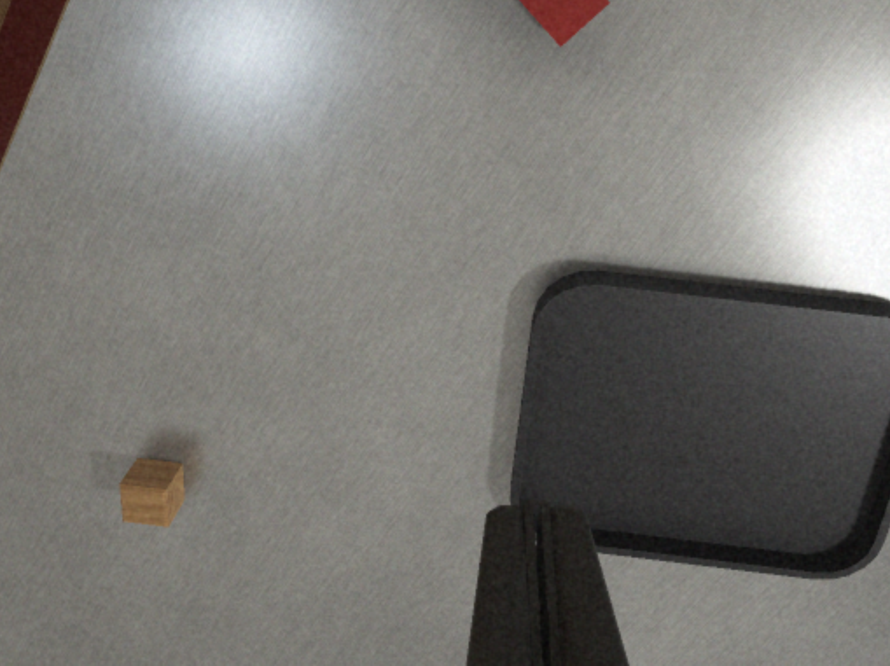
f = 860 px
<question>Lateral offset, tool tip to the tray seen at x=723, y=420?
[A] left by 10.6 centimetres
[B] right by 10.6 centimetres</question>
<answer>[B]</answer>
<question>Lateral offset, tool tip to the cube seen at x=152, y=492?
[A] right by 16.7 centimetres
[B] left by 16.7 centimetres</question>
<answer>[B]</answer>
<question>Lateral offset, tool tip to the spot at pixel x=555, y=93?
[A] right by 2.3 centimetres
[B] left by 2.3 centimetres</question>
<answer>[A]</answer>
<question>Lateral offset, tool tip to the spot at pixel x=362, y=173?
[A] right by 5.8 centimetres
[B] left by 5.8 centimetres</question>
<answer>[B]</answer>
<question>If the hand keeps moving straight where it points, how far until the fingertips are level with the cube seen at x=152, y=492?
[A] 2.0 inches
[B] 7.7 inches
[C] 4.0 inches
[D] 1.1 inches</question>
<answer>[B]</answer>
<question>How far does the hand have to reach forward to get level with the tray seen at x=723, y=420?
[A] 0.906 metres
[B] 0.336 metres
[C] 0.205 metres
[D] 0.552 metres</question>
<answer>[C]</answer>
